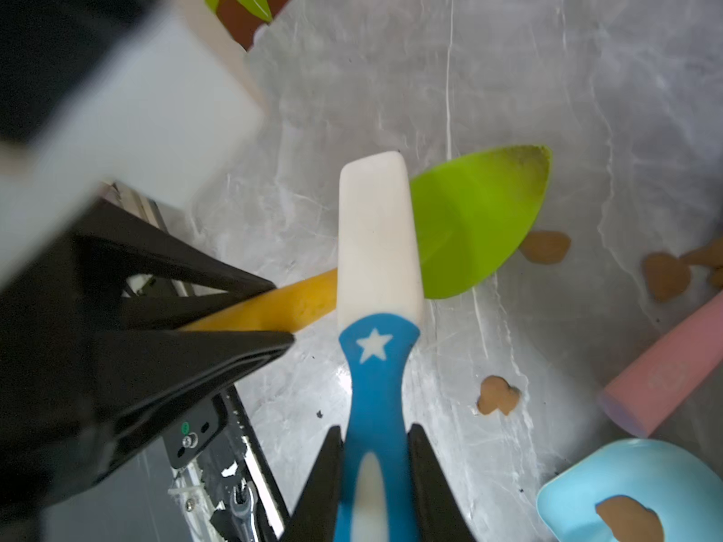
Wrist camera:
range to the trowel @ (479,220) ... 0.16 metres
pixel (145,267) depth estimate ... 0.11 metres
farther target (pixel (580,249), pixel (520,211)) ... pixel (580,249)
shallower of pixel (168,27) and pixel (294,90) ... pixel (168,27)
estimated depth of pixel (633,218) ... 0.20 metres
distance between the trowel @ (479,220) and pixel (520,211) ... 0.02 metres
direct distance pixel (168,27)–pixel (580,249) ... 0.24 metres
pixel (117,291) camera range ... 0.11 metres
